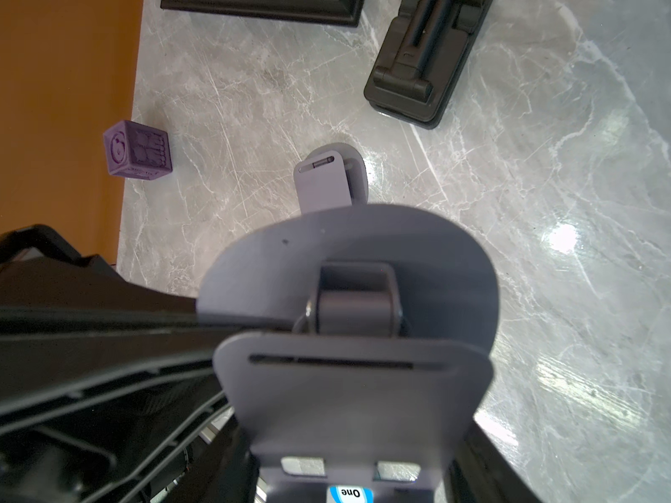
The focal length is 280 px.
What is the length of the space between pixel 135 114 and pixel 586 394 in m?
0.643

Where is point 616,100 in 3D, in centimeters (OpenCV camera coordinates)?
(20.0, -10.0, 18.7)

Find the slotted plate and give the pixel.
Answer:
(350,392)

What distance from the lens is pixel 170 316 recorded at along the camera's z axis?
8.2cm

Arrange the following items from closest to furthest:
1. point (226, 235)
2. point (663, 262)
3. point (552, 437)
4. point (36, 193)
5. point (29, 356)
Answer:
1. point (29, 356)
2. point (663, 262)
3. point (552, 437)
4. point (226, 235)
5. point (36, 193)

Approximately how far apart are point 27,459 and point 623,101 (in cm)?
33.6

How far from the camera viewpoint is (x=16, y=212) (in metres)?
0.461

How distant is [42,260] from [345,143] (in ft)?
0.807

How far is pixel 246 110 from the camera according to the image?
349mm

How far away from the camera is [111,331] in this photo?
0.262 feet

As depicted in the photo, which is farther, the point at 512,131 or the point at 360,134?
the point at 360,134

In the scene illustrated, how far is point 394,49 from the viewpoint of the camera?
0.236m

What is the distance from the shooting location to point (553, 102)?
20.5 centimetres

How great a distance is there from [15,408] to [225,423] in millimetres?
43

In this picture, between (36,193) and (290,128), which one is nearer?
(290,128)

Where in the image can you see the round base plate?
(346, 243)

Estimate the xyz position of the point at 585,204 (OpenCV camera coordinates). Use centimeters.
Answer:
(18.9, -3.3, 20.1)

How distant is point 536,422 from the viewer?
22.9 cm

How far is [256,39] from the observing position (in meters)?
0.333
